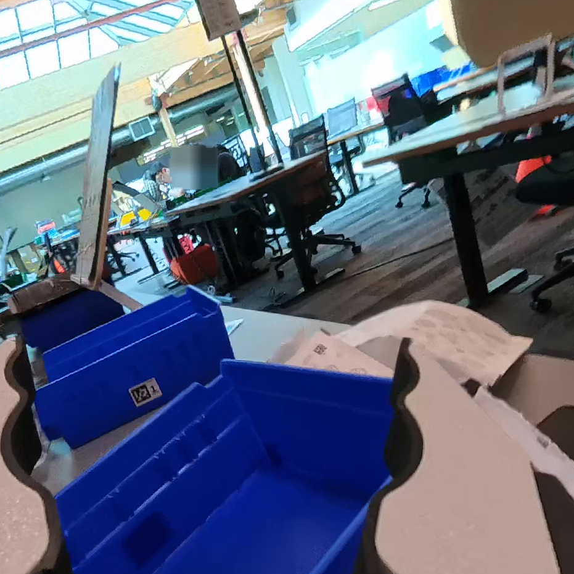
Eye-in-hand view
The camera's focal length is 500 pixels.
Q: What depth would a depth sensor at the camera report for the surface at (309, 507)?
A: In camera coordinates, the surface at (309, 507) has a depth of 36.5 cm.
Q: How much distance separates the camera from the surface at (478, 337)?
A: Seen from the camera, the surface at (478, 337) lies at a depth of 52.1 cm.
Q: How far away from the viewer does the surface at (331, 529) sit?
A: Measured from the camera, the surface at (331, 529) is 34.0 cm away.
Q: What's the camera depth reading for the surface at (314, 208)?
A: Looking through the camera, the surface at (314, 208) is about 382.4 cm away.
